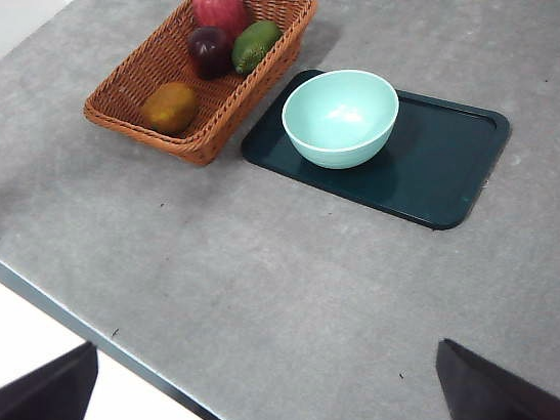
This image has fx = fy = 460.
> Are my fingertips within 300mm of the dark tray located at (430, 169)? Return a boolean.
false
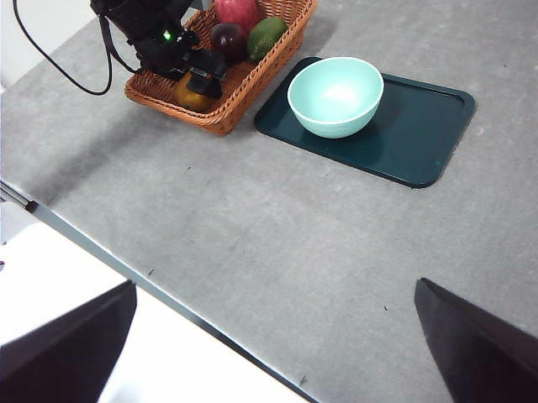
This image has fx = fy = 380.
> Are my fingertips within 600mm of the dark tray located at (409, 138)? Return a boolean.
true
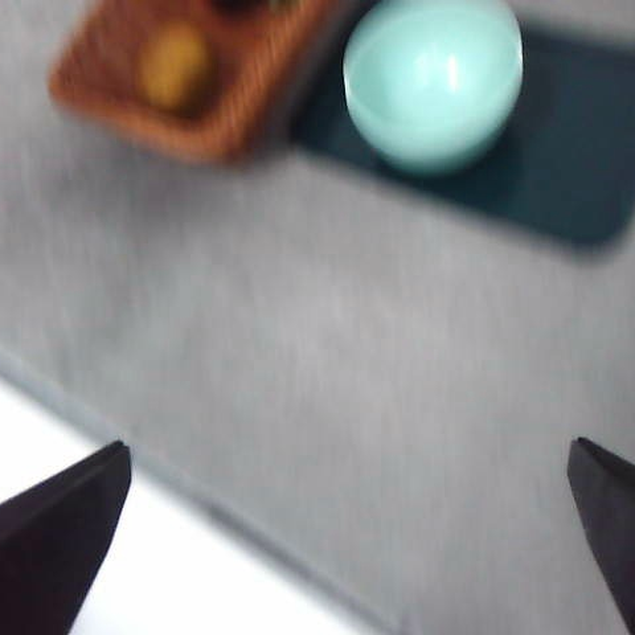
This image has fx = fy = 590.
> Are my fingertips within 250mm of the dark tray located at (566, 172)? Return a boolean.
false
